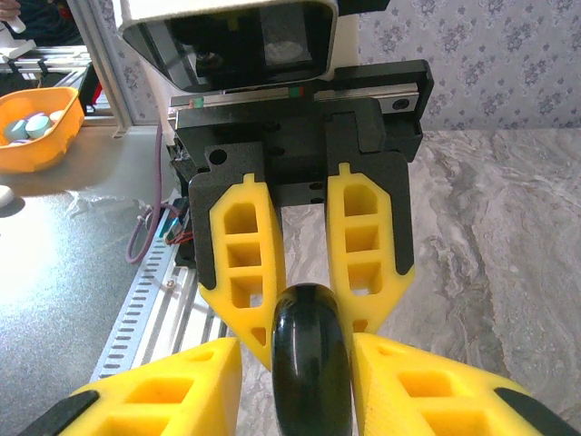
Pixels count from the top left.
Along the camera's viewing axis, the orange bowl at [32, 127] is 28.7 in out.
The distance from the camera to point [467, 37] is 25.6 in.
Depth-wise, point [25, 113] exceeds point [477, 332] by 15.0 in.
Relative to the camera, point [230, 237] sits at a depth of 4.5 in.
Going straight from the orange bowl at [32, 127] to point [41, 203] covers 9.5 in.
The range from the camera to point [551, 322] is 15.8 in.
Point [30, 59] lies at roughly 41.6 in from the camera.
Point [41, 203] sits 23.4 in from the camera.
